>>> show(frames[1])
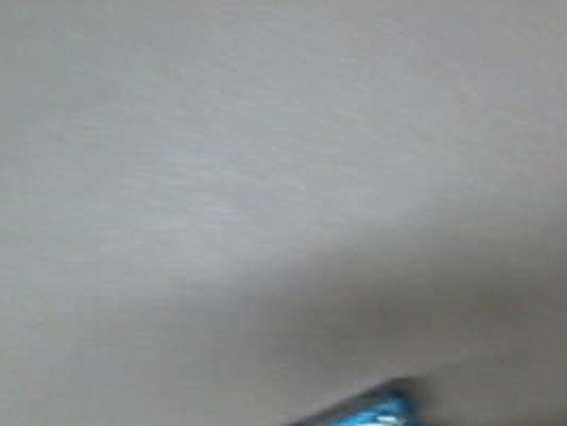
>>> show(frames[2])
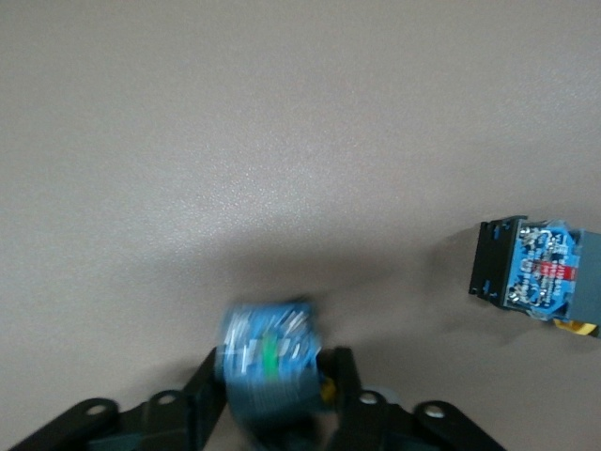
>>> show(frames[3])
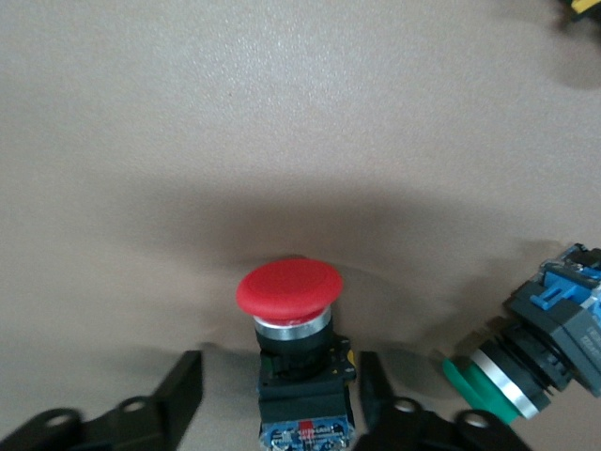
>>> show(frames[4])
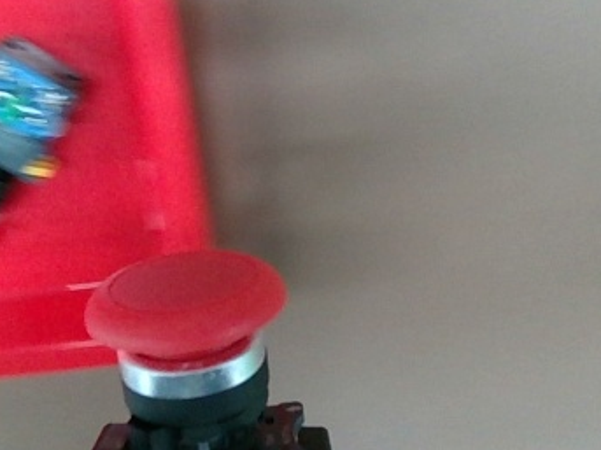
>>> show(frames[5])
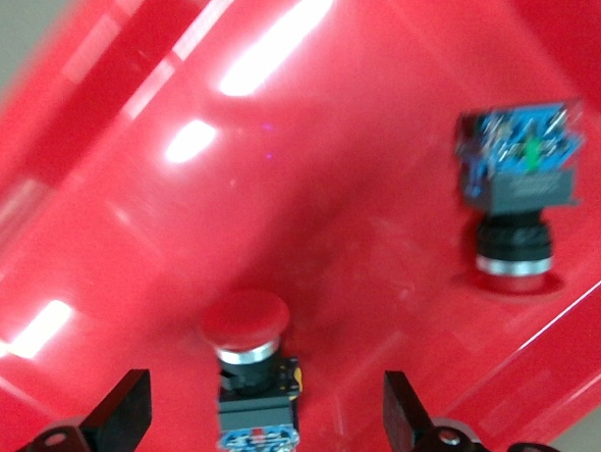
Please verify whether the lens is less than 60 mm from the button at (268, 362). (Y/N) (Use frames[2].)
N

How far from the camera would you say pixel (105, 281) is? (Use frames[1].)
232 mm

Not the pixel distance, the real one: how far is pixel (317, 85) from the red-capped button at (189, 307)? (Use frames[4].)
163 mm

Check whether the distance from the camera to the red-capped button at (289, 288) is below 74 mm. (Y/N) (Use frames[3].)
N

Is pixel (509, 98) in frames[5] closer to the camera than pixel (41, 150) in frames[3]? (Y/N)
N

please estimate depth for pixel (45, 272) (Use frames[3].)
153 mm

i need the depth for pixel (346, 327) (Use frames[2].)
157 mm

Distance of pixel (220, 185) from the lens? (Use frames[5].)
173 mm

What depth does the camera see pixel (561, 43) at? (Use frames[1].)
219 mm

